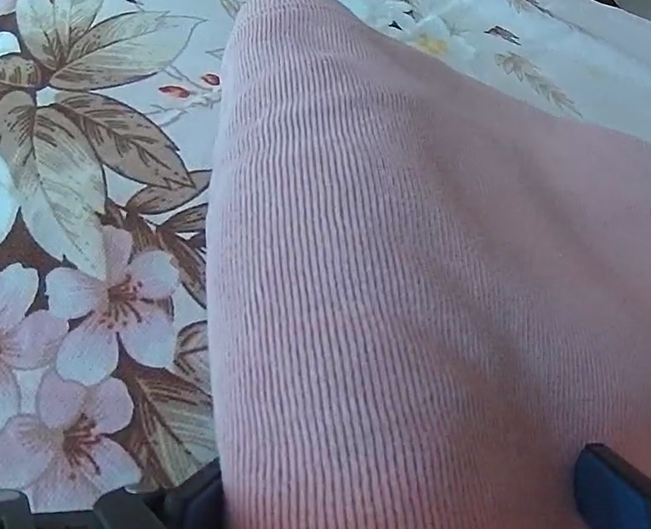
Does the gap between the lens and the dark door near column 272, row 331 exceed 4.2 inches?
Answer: not in frame
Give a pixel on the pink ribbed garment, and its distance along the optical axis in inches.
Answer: column 438, row 276, 5.5 inches
